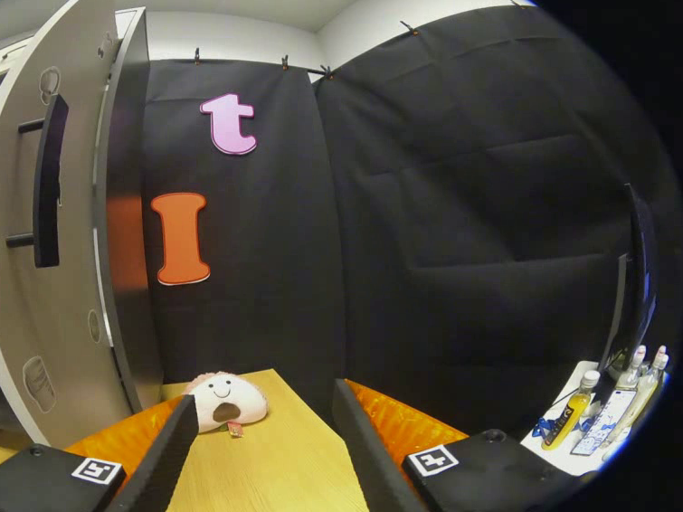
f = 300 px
Question: I'd like the distance from the camera to the point at [393, 368]. A rough figure will do.
Answer: ~0.88 metres

Question: If you measured from the camera, would the point at [330, 234] or the point at [459, 378] be closer?
Answer: The point at [459, 378]

Question: quick check: the point at [107, 421] or the point at [161, 183] closer to cam?
Answer: The point at [107, 421]

Question: What is the true 3D distance from the point at [457, 342] to the point at [107, 421]? A rough figure will do.
Answer: ~0.80 metres

Question: Has the point at [457, 342] got more than 1 metre of space between it and the camera?
Answer: No

